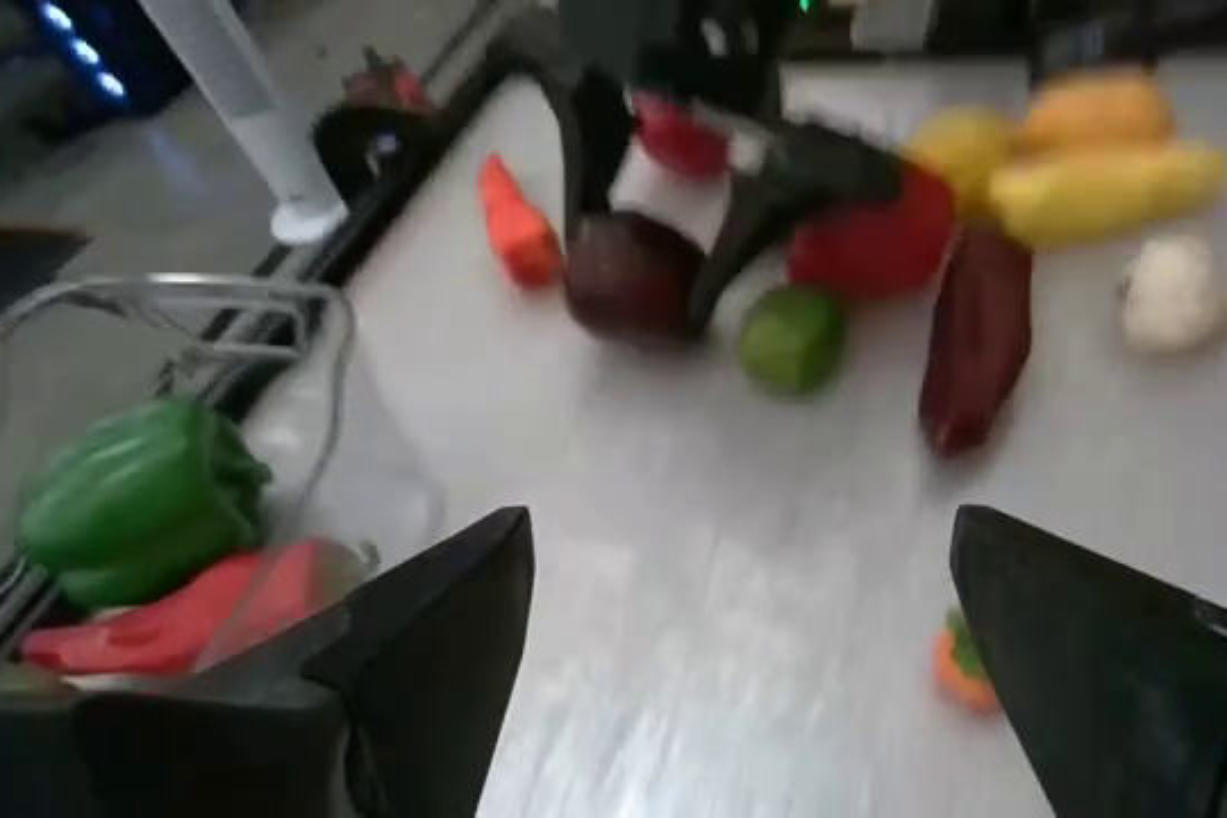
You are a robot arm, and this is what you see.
Input: If the whitish garlic and the green pepper at (139, 501) are sorted by x with reverse=False, which ends up last, the green pepper at (139, 501) or the whitish garlic?
Output: the whitish garlic
Input: Taking the top-left corner as the origin, which would have the maximum y pixel coordinate, the green pepper at (139, 501) or the whitish garlic?
Output: the green pepper
Input: If this picture were rotated 90 degrees counterclockwise, which of the whitish garlic or the green pepper at (139, 501) would be further left?
Output: the whitish garlic
Input: From the camera's view, does putting your hand on the right side of the whitish garlic and pushing move the whitish garlic toward the red pepper at (982, 305)?
Output: yes
